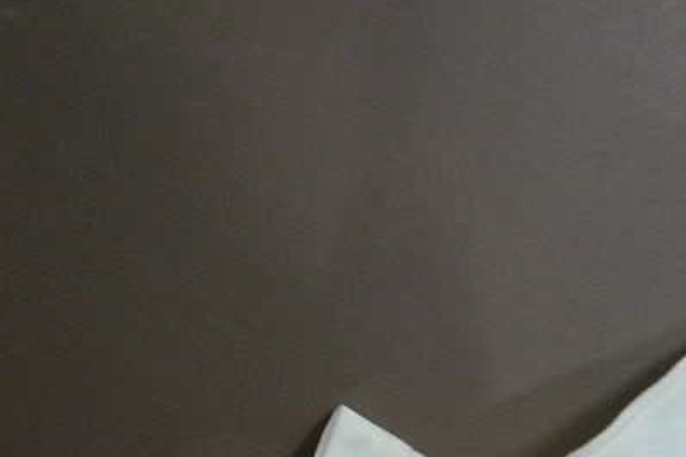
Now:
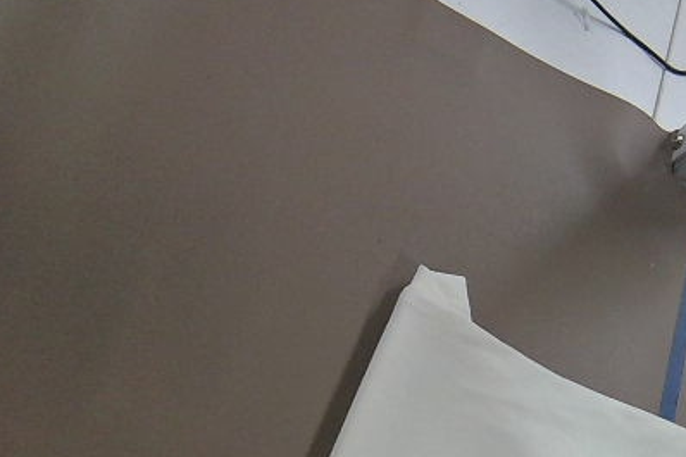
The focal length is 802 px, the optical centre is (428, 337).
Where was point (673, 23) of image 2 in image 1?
out of view
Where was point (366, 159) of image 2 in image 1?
out of view
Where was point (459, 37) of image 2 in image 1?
out of view
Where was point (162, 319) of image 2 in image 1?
out of view
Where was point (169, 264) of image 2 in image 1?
out of view
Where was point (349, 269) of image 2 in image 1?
out of view
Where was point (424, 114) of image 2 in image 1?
out of view
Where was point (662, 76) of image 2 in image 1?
out of view
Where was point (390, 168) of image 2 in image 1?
out of view
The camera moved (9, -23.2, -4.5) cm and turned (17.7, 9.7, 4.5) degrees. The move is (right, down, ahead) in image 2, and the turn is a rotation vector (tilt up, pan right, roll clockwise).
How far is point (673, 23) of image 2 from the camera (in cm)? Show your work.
Match in image 1: out of view, so can't triangulate
Depth by eye ≈ 67.6 cm
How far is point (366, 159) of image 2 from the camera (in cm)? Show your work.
Match in image 1: out of view, so can't triangulate
Depth by eye ≈ 39.0 cm
